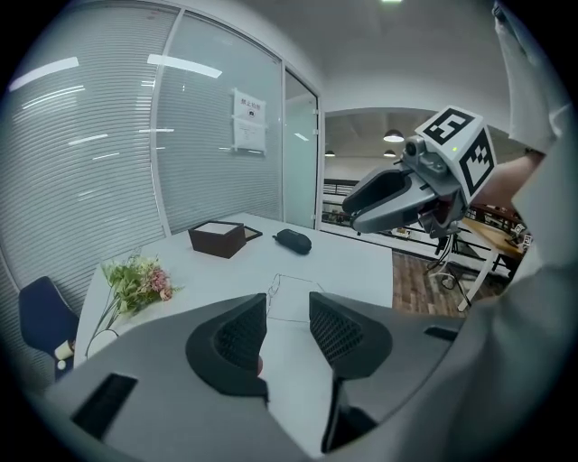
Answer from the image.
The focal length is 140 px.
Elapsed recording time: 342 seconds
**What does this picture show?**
A gripper reaches over a white table with flowers, a brown box and a dark pouch-like item on it, while a second gripper with black-and-white markers is held up on the right.

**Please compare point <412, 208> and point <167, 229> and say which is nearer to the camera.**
Point <412, 208>.

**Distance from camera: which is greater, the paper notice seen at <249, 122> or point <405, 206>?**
The paper notice seen at <249, 122>.

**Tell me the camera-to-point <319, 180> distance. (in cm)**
About 215.5 cm.

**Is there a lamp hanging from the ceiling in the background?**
Yes, there is.

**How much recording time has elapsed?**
The elapsed recording time is 342 seconds.

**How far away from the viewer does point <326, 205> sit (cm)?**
About 294.3 cm.

